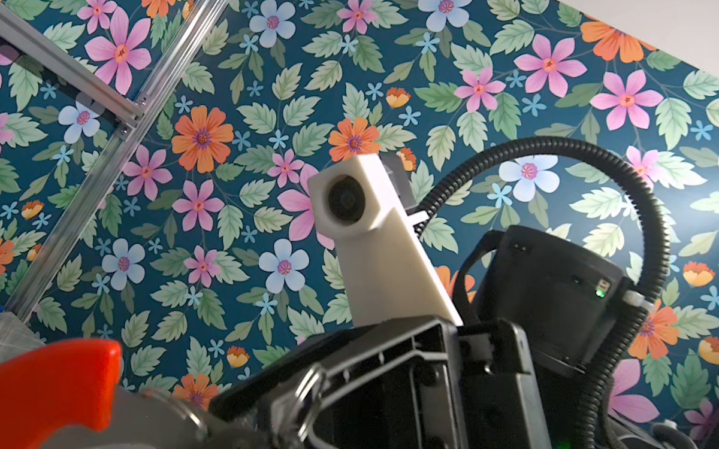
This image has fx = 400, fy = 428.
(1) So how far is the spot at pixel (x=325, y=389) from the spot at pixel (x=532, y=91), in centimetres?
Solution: 71.6 centimetres.
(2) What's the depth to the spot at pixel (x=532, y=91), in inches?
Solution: 28.7 inches.
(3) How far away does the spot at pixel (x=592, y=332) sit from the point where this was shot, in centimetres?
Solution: 22.2 centimetres.
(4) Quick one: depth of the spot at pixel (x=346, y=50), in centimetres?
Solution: 72.9 centimetres.
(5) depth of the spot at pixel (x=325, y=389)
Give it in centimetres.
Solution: 12.1 centimetres.
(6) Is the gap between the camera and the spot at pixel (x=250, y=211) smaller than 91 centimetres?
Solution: Yes.
